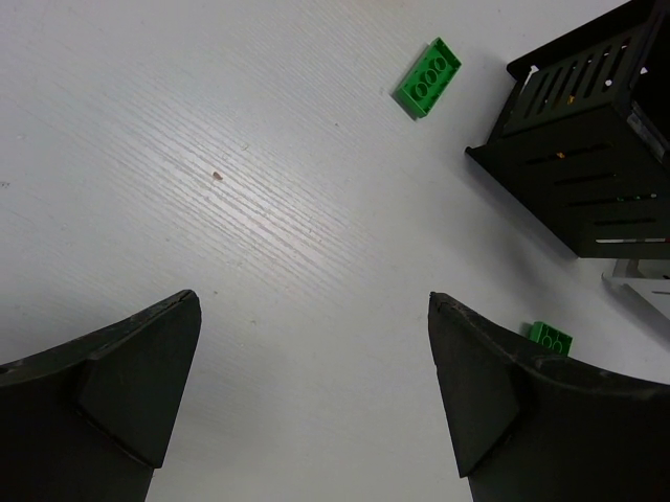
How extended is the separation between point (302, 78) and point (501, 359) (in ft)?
0.904

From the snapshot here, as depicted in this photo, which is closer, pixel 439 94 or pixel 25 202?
pixel 25 202

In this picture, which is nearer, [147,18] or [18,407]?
[18,407]

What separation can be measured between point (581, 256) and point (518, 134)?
0.583ft

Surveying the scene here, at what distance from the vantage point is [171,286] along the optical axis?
27.0cm

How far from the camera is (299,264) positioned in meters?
0.307

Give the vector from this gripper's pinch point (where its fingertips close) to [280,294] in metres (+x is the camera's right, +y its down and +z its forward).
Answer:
(-0.029, 0.012, 0.151)

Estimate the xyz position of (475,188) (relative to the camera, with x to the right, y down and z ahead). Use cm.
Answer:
(13.7, -6.1, 37.7)

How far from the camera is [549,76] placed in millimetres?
343

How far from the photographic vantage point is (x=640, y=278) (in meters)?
0.420

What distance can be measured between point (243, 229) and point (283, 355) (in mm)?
96

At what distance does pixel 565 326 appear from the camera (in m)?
0.429

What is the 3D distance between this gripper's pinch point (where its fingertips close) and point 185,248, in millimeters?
154

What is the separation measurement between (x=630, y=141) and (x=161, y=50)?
0.316 meters

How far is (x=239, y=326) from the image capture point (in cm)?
28.8

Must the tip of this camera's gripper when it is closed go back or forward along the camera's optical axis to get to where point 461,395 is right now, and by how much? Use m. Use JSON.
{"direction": "back", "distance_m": 0.037}

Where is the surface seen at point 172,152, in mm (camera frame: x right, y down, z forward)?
(-102, -68, 270)

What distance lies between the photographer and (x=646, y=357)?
0.490m

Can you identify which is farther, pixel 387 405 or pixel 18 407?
pixel 387 405

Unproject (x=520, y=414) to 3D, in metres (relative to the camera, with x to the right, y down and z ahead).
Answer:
(0.037, 0.030, 0.077)

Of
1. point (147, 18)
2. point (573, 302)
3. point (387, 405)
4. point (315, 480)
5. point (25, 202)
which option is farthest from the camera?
point (573, 302)

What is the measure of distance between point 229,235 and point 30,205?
0.385ft

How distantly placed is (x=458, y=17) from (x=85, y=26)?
11.88 inches

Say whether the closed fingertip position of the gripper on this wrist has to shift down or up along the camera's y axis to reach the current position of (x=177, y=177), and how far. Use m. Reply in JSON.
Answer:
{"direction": "up", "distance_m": 0.068}

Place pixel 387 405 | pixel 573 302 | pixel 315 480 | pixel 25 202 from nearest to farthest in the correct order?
1. pixel 25 202
2. pixel 315 480
3. pixel 387 405
4. pixel 573 302

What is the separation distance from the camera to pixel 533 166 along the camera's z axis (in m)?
0.343

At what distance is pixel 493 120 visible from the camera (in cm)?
38.7
